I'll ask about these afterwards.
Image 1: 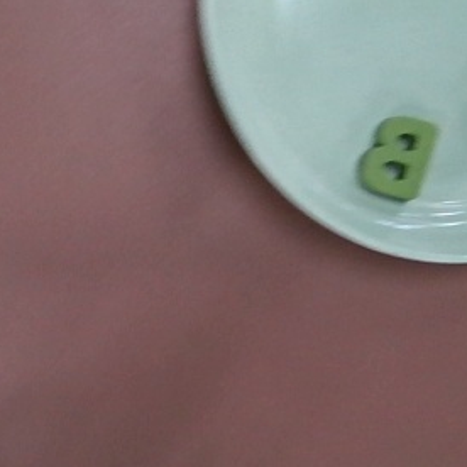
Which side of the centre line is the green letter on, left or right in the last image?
Right.
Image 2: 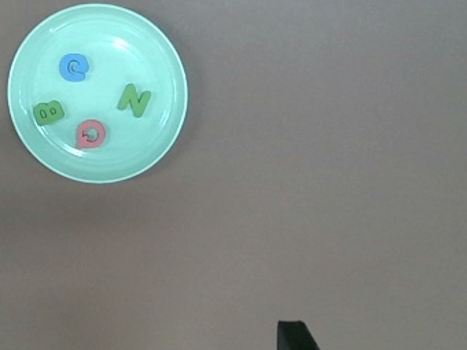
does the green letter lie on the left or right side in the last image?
Left.
